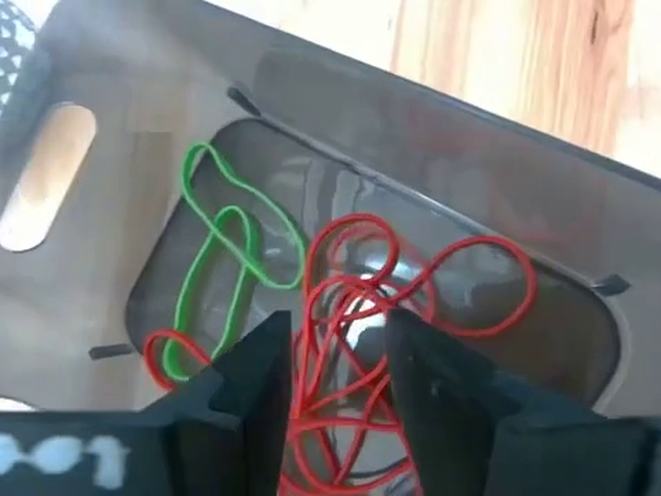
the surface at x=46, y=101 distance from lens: 14.1cm
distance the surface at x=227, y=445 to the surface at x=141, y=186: 19.8cm
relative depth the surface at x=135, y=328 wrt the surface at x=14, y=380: 5.5cm
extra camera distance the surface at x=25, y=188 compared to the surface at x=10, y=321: 9.1cm
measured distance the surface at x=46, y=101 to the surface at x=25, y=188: 13.6cm
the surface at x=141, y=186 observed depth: 21.6cm
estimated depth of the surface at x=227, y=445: 4.5cm
